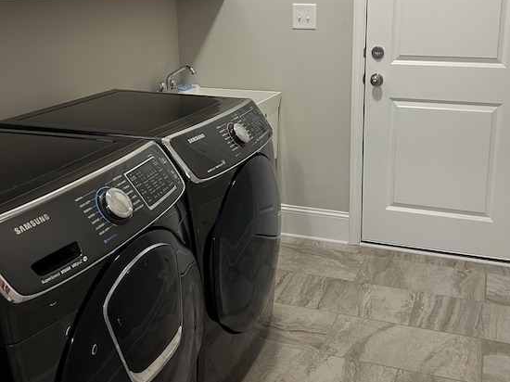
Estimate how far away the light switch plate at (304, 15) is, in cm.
298.2
